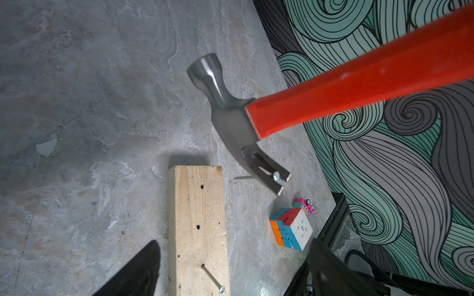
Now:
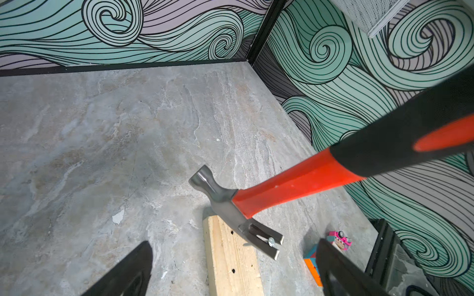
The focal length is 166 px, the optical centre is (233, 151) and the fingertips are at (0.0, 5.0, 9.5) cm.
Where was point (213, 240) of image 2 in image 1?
[179, 193]
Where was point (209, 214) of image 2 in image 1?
[177, 164]
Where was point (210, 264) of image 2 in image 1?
[172, 218]
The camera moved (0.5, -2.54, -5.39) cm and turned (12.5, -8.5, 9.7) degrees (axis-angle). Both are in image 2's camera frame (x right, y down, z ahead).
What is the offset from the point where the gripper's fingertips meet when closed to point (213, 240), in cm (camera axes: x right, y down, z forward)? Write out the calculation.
Same point in image 1: (179, 193)
Lens distortion: small
Corrected for the turn = (179, 193) rotated by (-12.5, 8.5, -9.7) degrees = (213, 239)
Parallax in y = 239 - 240 = -1 px, too small to triangulate
Estimated depth ≈ 27.2 cm
Right of the camera ≈ -3.2 cm
Down from the camera ≈ 13.7 cm
From the fingertips = (right, down, depth) - fingertips = (-3.2, 13.7, 27.2) - (0.0, 5.0, 9.5) = (-3.2, 8.7, 17.7) cm
Would closing now pinch that exact spot? no
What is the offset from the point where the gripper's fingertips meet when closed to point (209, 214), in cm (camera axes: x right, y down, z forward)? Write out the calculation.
Same point in image 1: (177, 164)
Lens distortion: small
Corrected for the turn = (177, 164) rotated by (-12.5, 8.5, -9.7) degrees = (207, 208)
Parallax in y = 208 - 214 = -6 px, too small to triangulate
Estimated depth ≈ 32.8 cm
Right of the camera ≈ -4.8 cm
Down from the camera ≈ 11.8 cm
From the fingertips = (right, down, depth) - fingertips = (-4.8, 11.8, 32.8) - (0.0, 5.0, 9.5) = (-4.8, 6.8, 23.3) cm
Would closing now pinch that exact spot? no
